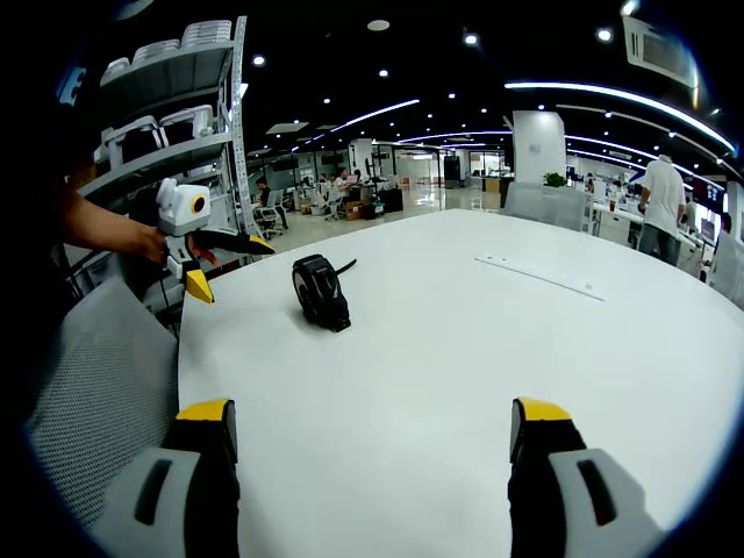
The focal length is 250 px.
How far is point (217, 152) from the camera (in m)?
0.994
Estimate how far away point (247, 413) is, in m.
0.194
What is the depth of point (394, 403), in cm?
20.4
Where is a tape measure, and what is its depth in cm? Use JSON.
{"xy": [321, 290], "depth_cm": 30.4}
